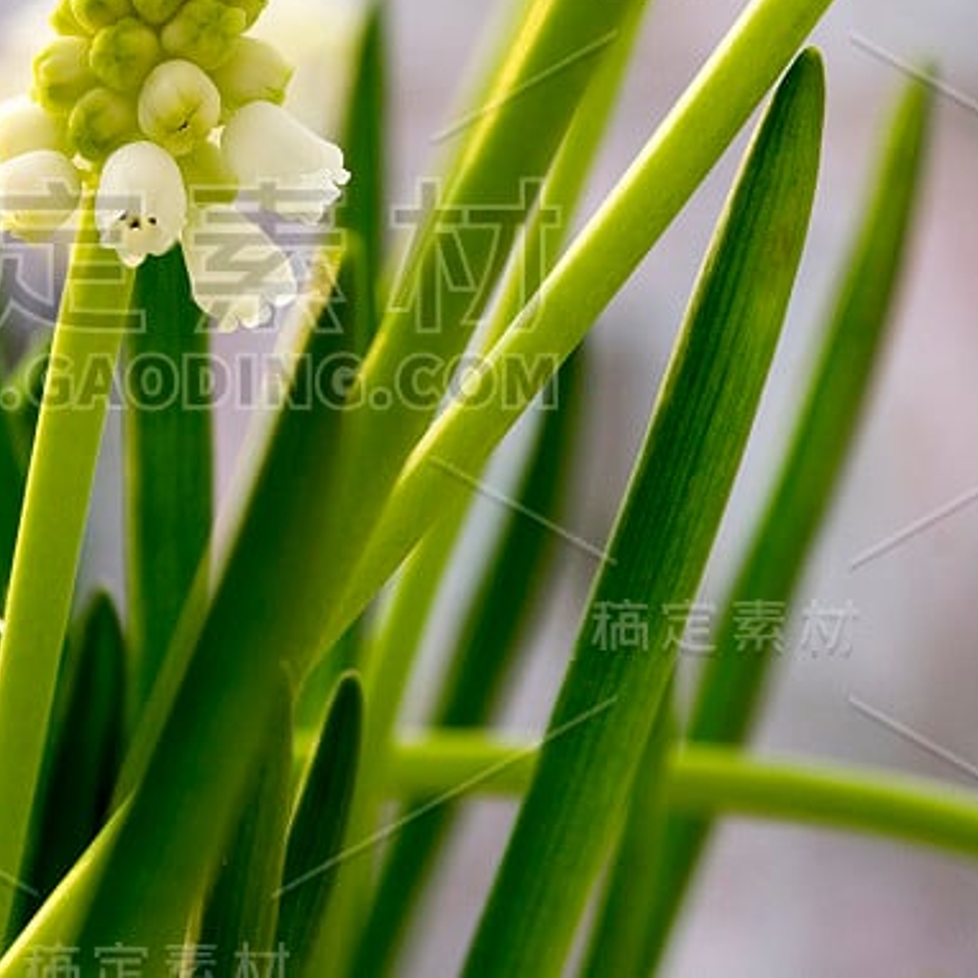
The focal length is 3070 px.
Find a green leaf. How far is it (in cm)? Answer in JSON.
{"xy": [218, 666], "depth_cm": 13.4}
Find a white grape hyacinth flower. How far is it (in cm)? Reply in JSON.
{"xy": [167, 85], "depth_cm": 13.3}
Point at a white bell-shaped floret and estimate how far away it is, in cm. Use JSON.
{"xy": [282, 162], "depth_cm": 13.3}
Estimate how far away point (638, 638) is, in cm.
14.9
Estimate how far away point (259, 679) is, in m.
0.13
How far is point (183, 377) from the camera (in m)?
0.17
